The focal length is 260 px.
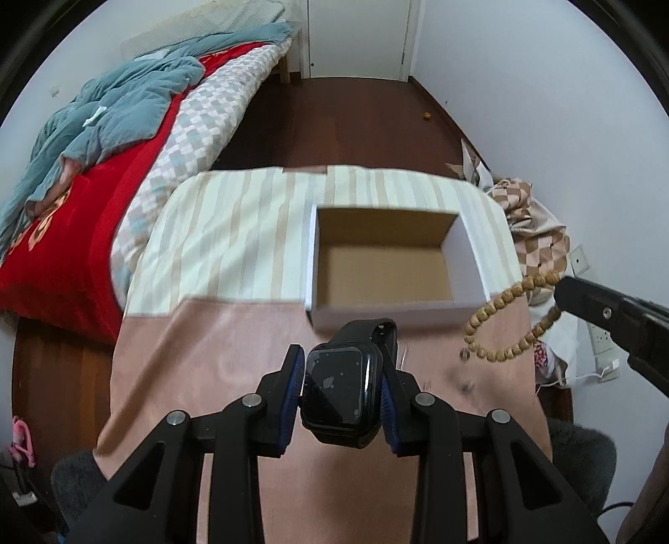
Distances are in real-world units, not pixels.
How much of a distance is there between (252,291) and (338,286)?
10.5cm

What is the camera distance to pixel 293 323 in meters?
0.288

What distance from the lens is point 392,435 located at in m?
0.070

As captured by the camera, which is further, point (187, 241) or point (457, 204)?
point (457, 204)

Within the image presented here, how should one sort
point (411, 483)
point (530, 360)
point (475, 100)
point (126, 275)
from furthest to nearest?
point (475, 100), point (126, 275), point (530, 360), point (411, 483)

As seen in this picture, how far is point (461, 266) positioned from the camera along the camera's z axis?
0.285m

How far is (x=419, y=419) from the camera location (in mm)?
73

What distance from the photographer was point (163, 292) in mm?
293

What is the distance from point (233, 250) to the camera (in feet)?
1.017

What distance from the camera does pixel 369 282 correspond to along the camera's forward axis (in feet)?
1.021

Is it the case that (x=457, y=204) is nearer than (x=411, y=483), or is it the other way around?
(x=411, y=483)

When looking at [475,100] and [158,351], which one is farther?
[475,100]

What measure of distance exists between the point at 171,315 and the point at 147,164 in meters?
0.361

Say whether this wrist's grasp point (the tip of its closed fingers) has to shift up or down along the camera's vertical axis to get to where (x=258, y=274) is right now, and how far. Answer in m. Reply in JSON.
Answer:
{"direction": "up", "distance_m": 0.046}

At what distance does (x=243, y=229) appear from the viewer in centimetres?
34.0

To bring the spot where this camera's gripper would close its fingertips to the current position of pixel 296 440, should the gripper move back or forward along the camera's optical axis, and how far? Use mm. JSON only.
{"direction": "forward", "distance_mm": 99}

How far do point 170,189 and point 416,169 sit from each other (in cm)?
106.9

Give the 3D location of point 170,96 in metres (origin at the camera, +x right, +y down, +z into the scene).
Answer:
(-0.472, -0.532, 0.466)

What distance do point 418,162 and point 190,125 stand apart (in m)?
1.042

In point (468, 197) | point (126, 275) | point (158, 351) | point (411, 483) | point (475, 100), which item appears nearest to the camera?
point (411, 483)

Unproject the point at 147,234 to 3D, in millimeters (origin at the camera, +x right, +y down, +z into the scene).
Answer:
(-316, -83, 341)

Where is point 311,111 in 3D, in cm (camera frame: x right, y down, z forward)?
(-15.9, -109.7, 136.2)

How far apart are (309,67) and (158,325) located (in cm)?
231.5

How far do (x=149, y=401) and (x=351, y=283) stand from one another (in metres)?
0.298

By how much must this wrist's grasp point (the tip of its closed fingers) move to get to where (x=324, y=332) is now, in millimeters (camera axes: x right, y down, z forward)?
(-13, 20, 155)

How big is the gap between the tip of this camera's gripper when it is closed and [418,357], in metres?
0.177

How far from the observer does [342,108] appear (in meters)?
1.385
